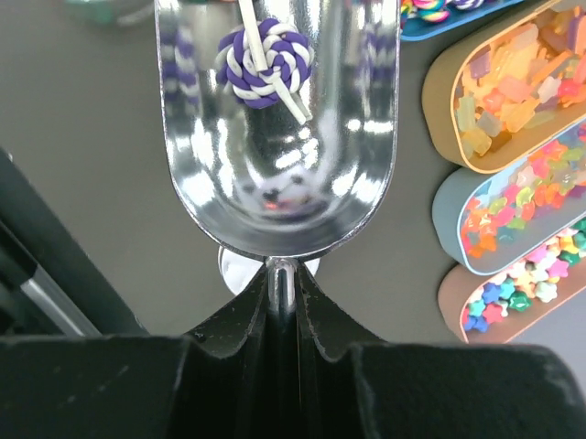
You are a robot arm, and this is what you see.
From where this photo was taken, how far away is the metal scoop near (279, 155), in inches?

~4 in

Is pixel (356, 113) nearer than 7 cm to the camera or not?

No

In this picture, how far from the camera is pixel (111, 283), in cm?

~27 cm

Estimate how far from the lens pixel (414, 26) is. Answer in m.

~0.25 m

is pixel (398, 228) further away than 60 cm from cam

No

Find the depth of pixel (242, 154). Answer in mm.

~101 mm

